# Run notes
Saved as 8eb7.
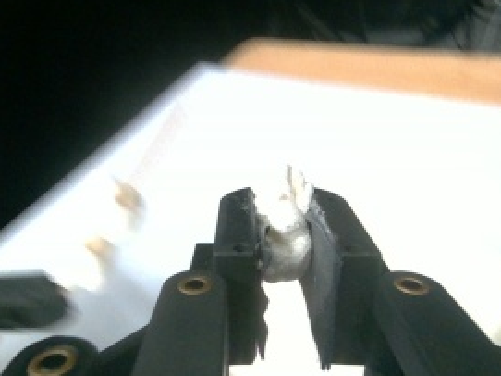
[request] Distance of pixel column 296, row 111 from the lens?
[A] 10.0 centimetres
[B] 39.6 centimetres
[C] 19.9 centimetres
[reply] B
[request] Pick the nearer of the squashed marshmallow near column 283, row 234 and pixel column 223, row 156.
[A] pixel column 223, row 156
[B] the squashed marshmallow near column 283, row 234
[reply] B
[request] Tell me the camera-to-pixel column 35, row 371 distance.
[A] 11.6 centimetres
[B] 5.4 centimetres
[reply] B
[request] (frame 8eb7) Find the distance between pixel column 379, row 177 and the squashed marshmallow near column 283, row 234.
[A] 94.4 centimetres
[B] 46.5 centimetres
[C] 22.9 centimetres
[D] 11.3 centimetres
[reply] C
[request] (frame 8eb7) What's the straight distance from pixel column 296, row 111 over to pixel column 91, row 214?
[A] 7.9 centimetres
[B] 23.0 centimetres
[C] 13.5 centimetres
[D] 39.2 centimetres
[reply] B
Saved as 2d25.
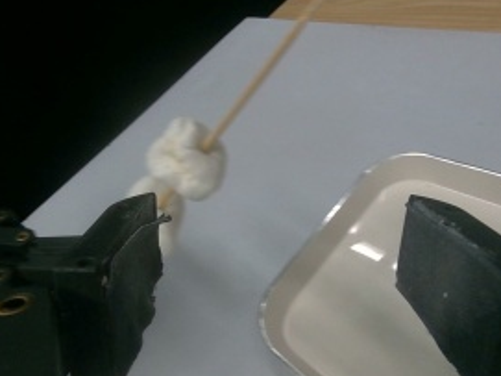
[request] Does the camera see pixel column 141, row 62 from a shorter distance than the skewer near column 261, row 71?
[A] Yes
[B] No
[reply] B
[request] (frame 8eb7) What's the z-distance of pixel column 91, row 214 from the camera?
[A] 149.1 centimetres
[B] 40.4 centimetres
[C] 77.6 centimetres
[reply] B
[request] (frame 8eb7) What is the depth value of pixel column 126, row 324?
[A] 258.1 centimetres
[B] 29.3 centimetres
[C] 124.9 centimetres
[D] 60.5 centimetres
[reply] B
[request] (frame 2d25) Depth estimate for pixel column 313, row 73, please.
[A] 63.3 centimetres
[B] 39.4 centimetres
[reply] B
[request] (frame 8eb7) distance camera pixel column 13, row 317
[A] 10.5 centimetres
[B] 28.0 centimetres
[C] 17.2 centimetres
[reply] C
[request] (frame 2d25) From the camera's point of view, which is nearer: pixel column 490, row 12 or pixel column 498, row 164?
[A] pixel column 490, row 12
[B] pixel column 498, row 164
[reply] B
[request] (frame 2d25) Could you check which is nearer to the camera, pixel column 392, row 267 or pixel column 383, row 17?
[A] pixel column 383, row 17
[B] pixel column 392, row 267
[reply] B
